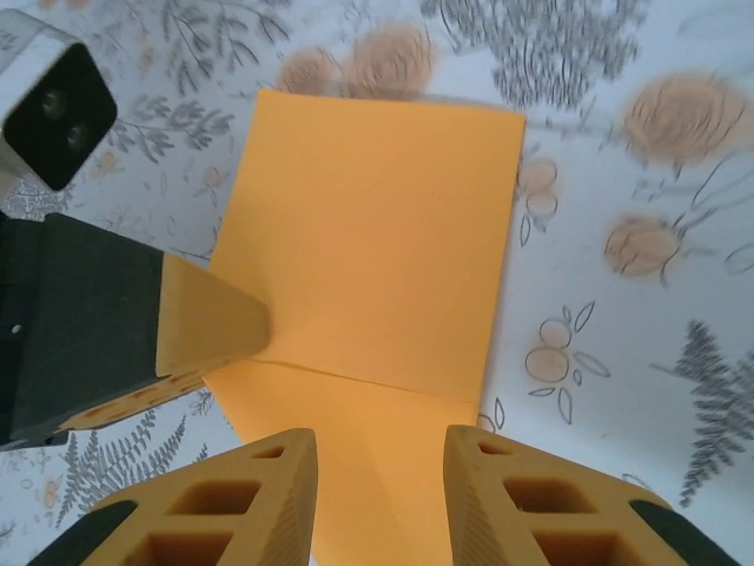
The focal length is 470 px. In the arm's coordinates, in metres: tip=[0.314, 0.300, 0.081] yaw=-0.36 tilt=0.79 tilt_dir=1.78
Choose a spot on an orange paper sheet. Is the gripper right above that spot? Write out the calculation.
Orange paper sheet: pixel (365, 226)
Spot straight below the gripper: (476, 419)
Gap right in the picture: about -0.034 m
Gap up in the picture: about 0.066 m
Picture right, in the arm's axes = (cos(yaw), sin(yaw)) = (cos(-0.36), sin(-0.36)) = (0.936, -0.352)
Picture up, in the arm's axes = (-sin(yaw), cos(yaw)) = (0.352, 0.936)
Move = gap right * picture right + gap up * picture up = -0.034 * (0.936, -0.352) + 0.066 * (0.352, 0.936) = (-0.009, 0.074) m
Target = tip + move = (0.314, 0.300) + (-0.009, 0.074) = (0.305, 0.374) m
Length of the move = sqrt((-0.009)^2 + 0.074^2) = 0.075 m
Lined up (within 0.02 m)? 0.075 >= 0.02, so no
